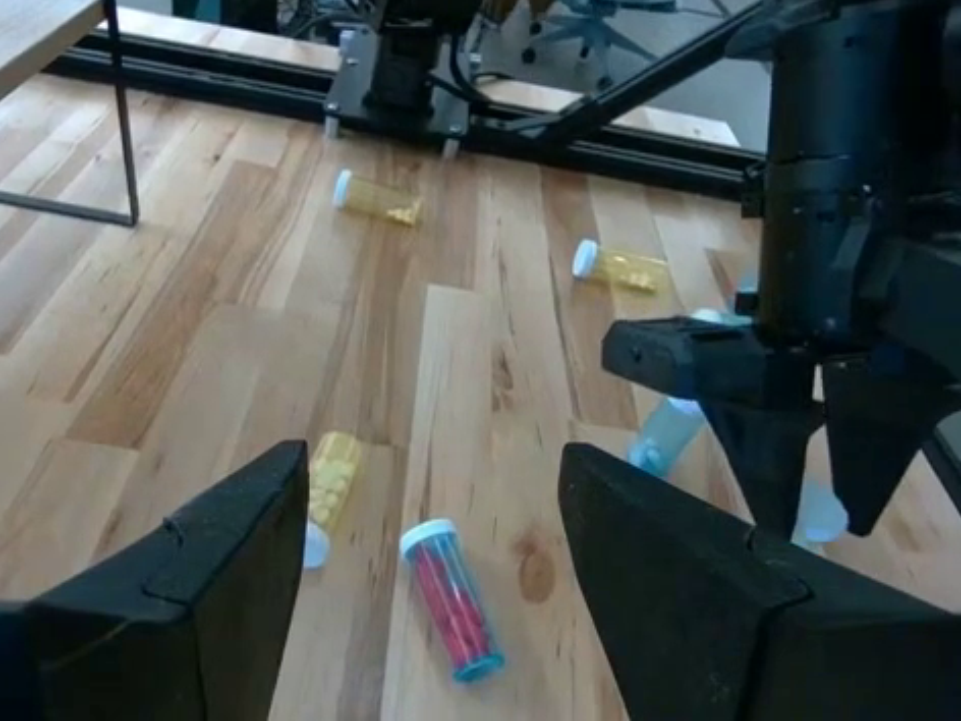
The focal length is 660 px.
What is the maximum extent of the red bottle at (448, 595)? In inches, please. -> At full length, the red bottle at (448, 595) measures close to 2.6 in.
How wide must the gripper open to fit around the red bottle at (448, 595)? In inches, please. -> To grasp the red bottle at (448, 595), the gripper must open about 0.9 in.
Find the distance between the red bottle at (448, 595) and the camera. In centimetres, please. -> From the lens, the red bottle at (448, 595) is about 27.3 cm away.
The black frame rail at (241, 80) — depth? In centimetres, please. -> The distance from the camera to the black frame rail at (241, 80) is 58.9 cm.
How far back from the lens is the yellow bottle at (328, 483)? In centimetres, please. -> The yellow bottle at (328, 483) has a depth from the camera of 32.1 cm.
